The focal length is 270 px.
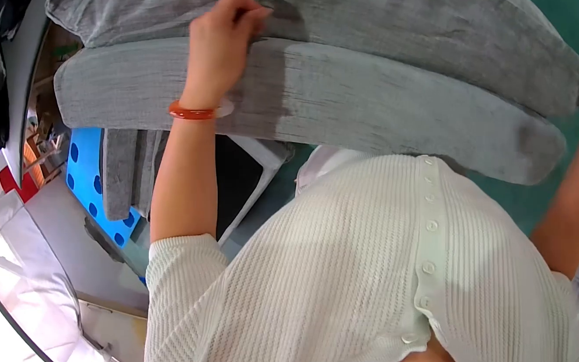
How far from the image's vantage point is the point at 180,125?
25.9 cm

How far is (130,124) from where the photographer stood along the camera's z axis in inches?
13.15

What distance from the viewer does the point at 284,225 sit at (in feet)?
0.764

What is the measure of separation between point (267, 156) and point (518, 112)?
0.951 m

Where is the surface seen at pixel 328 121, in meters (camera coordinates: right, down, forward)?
(0.046, -0.073, 0.320)

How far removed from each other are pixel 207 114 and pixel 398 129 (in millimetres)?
227

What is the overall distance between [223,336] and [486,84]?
1.339 feet

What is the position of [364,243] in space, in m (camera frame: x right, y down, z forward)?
(0.057, 0.047, 0.195)

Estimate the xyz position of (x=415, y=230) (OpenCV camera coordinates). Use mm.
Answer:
(100, 38, 196)

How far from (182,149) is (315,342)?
218mm

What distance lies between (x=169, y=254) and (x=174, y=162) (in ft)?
0.312

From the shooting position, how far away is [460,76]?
28.2 cm

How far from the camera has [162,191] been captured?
0.913ft

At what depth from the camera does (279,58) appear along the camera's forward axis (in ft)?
0.903

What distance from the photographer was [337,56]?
0.269 m

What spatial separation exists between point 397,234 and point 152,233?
0.272m

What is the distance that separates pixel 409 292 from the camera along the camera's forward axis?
6.44 inches

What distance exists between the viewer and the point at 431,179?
0.251 m
